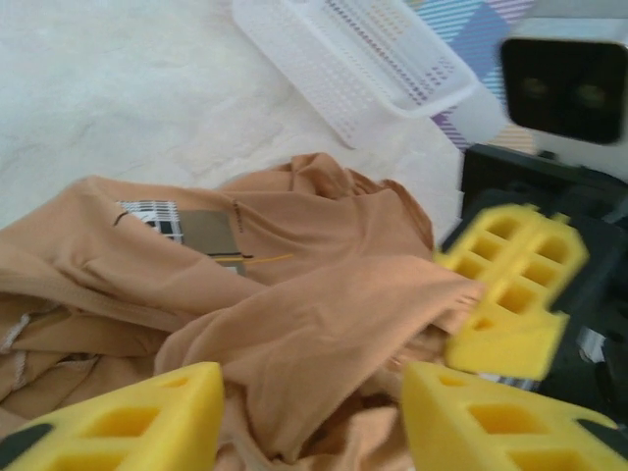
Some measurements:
I wonder if the spot at (73,241) is further away from the camera than the spot at (187,448).
1: No
2: Yes
Answer: 2
What is the depth value of the spot at (429,443)?
1: 13.3 centimetres
2: 7.3 centimetres
Answer: 2
Give an estimate of the distance between the spot at (384,245) and the spot at (429,443).
1: 75.9 centimetres
2: 150.5 centimetres
3: 38.3 centimetres
Answer: 3
Looking at this photo, is the spot at (39,233) or the spot at (384,245) farther from where the picture was taken?
1: the spot at (384,245)
2: the spot at (39,233)
Answer: 1
Looking at this photo, what's the depth of the spot at (440,67)?
1: 60.3 centimetres
2: 108.3 centimetres
Answer: 1
